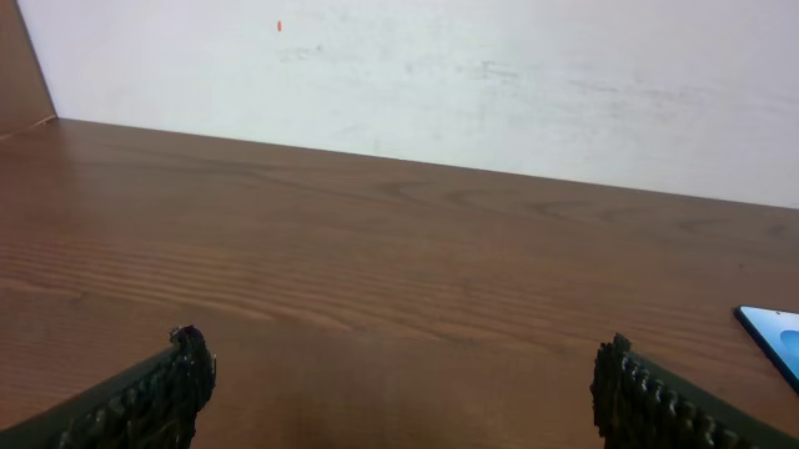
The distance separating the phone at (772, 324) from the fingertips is 17.2 in.
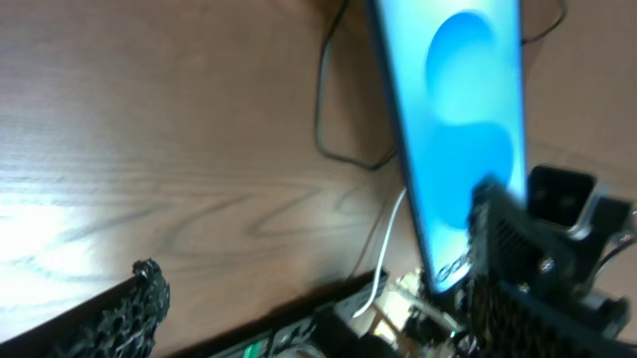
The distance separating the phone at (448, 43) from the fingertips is 4.0 in.
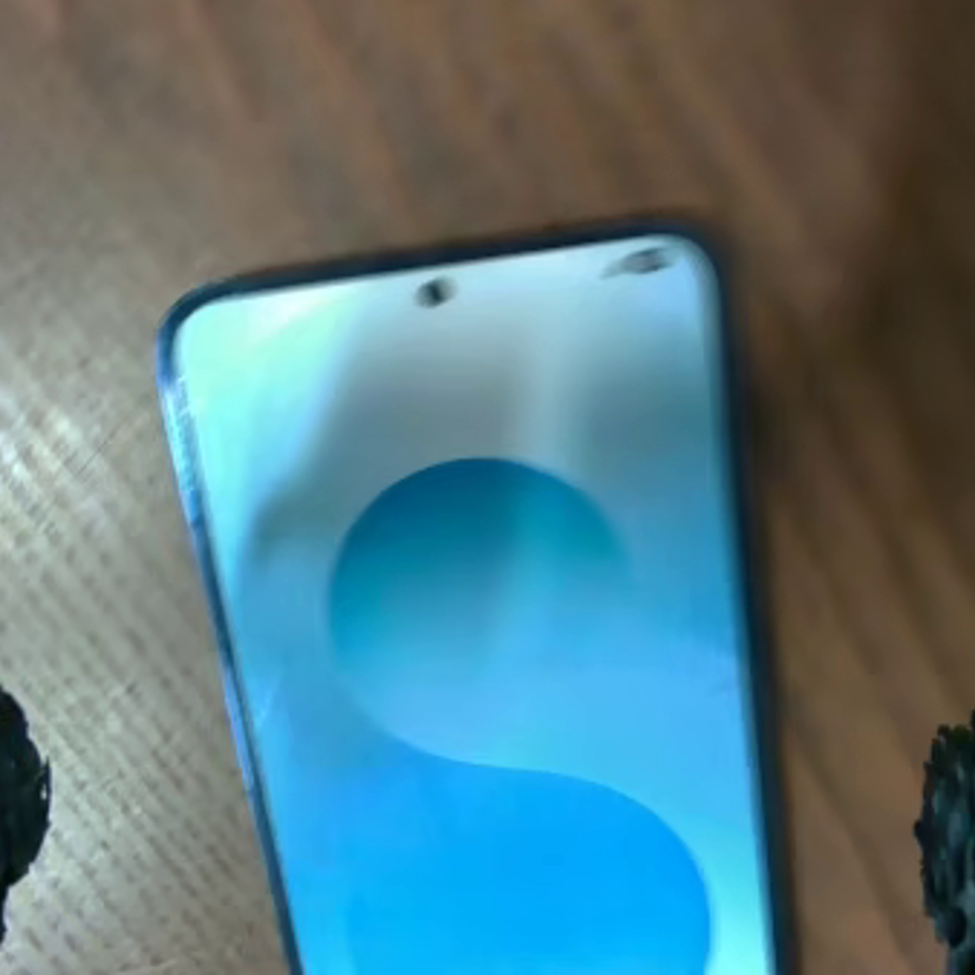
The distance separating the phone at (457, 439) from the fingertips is 1.9 in.
